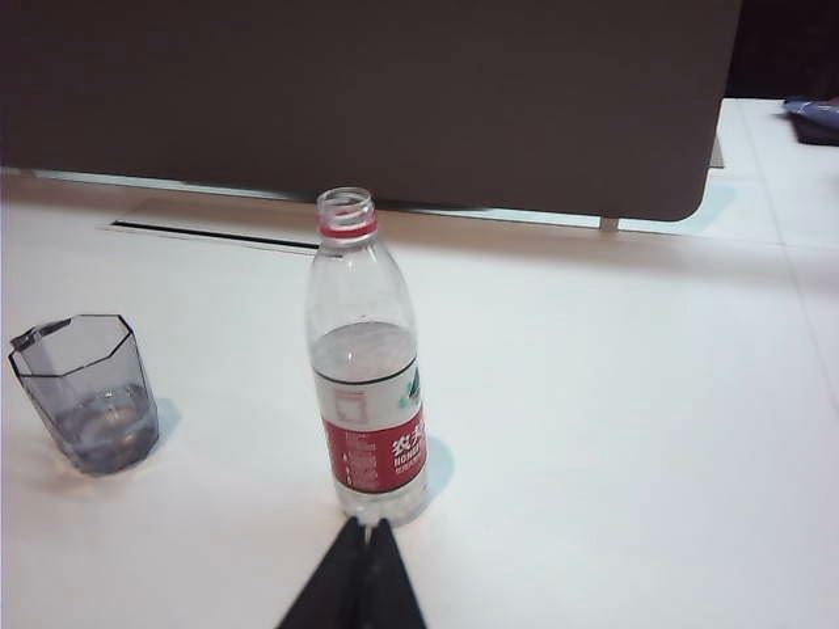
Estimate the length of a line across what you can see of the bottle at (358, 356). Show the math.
Actual span ≈ 6.1 cm
Endpoints: (310, 361), (416, 351)
Span in the image = √((416 - 310)² + (361 - 351)²) = 106 px
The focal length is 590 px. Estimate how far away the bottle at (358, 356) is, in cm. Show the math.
Depth = focal length × actual span / span in the image = 590 × 6.1 / 106 = 34.0 cm
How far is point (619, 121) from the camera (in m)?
0.681
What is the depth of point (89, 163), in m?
0.981
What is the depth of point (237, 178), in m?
0.906
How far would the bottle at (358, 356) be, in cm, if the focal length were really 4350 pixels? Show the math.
Depth = focal length × actual span / span in the image = 4350 × 6.1 / 106 = 250.3 cm
